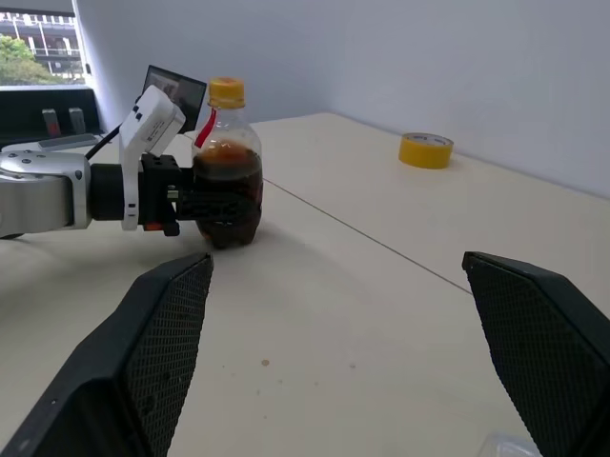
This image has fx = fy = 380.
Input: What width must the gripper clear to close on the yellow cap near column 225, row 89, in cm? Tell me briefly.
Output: It measures about 2.9cm.
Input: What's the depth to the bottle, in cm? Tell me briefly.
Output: It's about 32.8cm away.
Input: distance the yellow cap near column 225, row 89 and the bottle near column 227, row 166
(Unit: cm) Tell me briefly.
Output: About 6.4cm.
